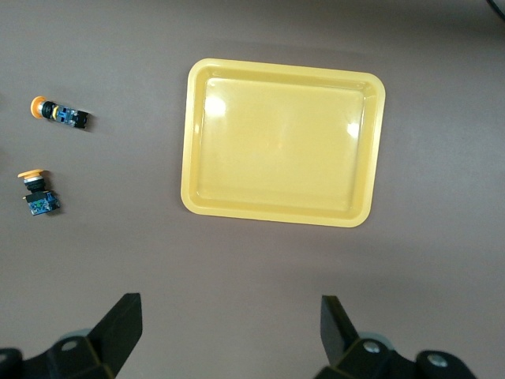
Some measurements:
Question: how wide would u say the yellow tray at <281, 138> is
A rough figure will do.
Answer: 34 centimetres

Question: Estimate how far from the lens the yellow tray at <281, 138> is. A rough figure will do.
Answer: 55 centimetres

